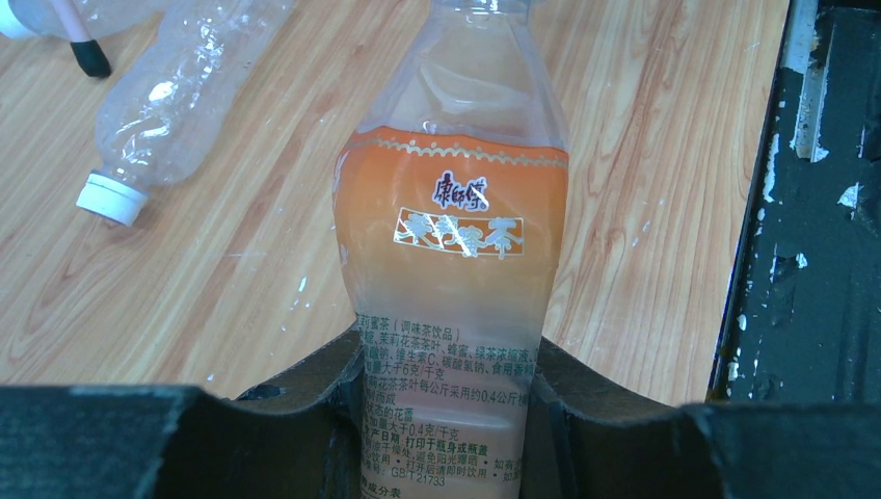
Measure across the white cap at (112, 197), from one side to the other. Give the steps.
Physical size ≈ 2.2 cm
Opposite edges: (105, 216), (119, 182)
Size in pixels = sqrt((119 - 105)^2 + (216 - 182)^2) = 37 px
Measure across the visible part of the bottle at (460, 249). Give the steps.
Physical size ≈ 4.2 cm
Opposite edges: (339, 249), (560, 249)
Size in pixels = 560 - 339 = 221 px
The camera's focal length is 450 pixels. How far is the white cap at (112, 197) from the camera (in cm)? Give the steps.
Distance = focal length * physical size / size in pixels = 450 * 2.2 / 37 = 26.8 cm
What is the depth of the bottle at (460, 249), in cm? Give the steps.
Distance = focal length * physical size / size in pixels = 450 * 4.2 / 221 = 8.6 cm
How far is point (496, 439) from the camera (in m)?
0.08
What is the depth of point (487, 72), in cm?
9.2
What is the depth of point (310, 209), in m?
0.27
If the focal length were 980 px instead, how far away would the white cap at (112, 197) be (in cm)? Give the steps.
Distance = focal length * physical size / size in pixels = 980 * 2.2 / 37 = 58.3 cm
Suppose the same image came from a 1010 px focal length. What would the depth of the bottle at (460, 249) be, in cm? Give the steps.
Distance = focal length * physical size / size in pixels = 1010 * 4.2 / 221 = 19.2 cm
